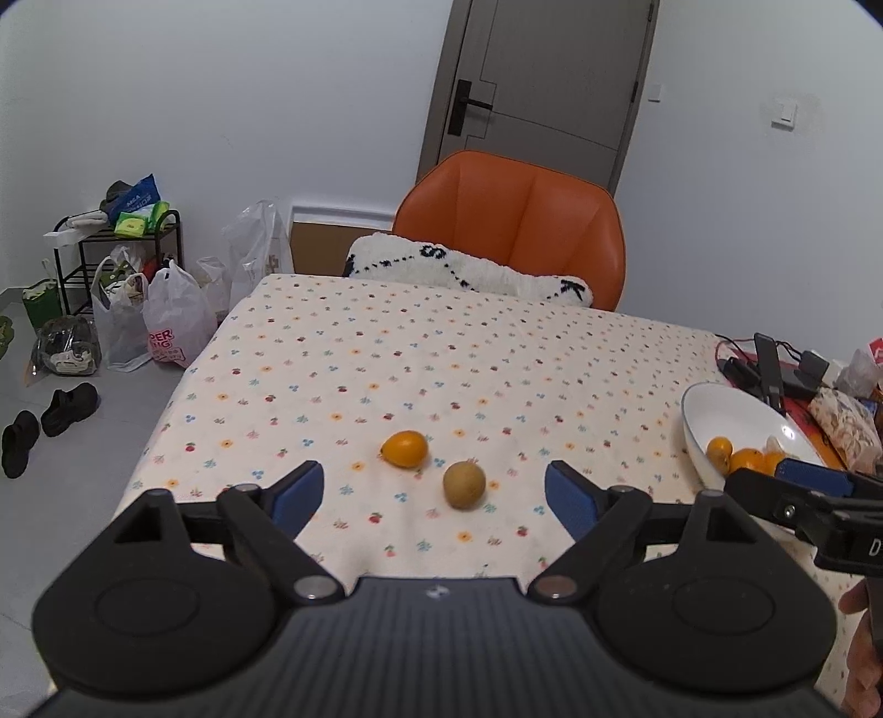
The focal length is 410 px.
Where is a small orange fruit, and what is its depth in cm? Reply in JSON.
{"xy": [403, 449], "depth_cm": 24.9}
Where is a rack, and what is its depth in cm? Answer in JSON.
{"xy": [102, 233], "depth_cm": 120.4}
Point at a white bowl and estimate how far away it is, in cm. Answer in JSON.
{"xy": [716, 410], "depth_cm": 34.5}
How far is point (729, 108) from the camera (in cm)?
89.5
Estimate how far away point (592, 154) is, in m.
1.516
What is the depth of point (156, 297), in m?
1.115
